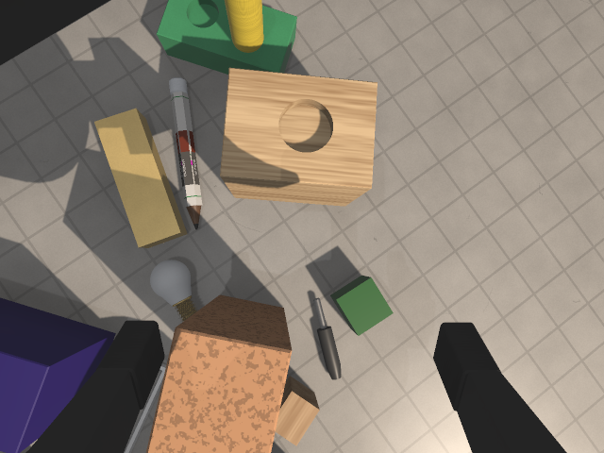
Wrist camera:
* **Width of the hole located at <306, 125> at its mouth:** 25 millimetres
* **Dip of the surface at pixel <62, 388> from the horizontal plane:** 90°
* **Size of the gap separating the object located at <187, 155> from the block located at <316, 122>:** 19 millimetres
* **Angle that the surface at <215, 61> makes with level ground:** 90°
